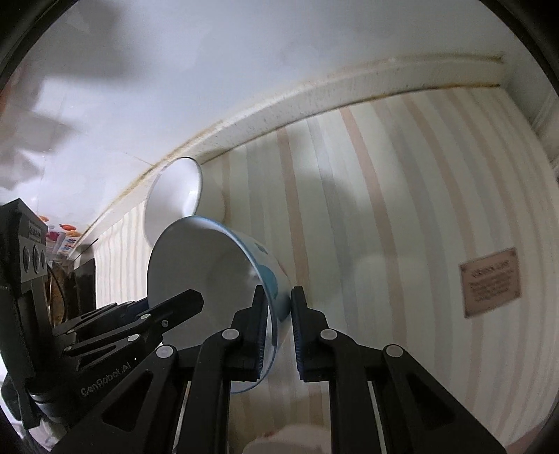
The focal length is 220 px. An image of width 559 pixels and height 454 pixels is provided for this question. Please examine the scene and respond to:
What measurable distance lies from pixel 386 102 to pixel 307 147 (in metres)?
0.121

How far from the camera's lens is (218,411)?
0.041 metres

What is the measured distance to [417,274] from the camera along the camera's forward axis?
0.535 feet

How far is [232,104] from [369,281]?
255mm

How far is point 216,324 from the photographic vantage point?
0.164 metres

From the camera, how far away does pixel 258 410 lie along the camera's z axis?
198 mm

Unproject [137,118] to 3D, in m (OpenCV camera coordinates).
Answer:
(-0.182, -0.156, 0.205)

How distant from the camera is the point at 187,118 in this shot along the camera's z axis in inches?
9.19

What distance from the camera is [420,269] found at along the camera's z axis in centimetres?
16.3

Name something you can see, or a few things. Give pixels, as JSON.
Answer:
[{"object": "small brown label", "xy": [491, 279]}]

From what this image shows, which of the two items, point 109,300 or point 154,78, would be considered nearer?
point 154,78

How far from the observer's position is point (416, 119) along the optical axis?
182mm

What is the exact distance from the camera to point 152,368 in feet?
0.169

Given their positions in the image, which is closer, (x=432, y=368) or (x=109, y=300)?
(x=432, y=368)

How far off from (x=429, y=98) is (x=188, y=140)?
33.9cm

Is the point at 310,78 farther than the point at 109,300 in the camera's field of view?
No

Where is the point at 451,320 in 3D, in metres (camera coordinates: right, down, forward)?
(0.161, 0.076, 0.138)

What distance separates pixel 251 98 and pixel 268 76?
0.039 m
